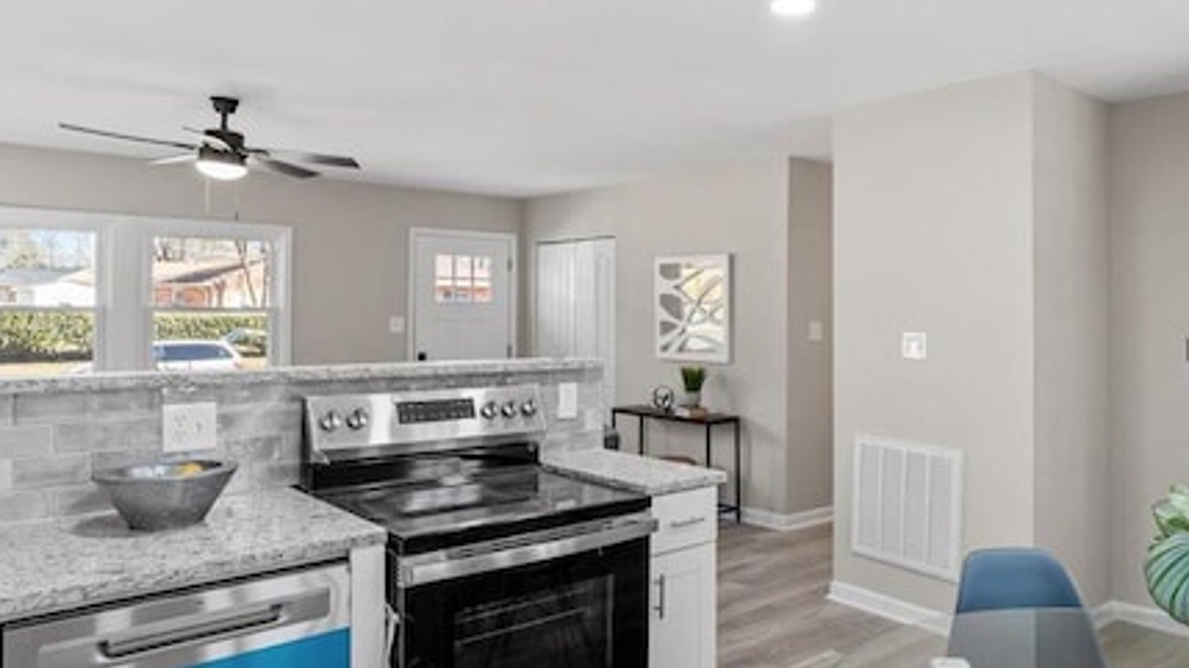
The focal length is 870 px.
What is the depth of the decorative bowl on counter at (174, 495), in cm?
191.8
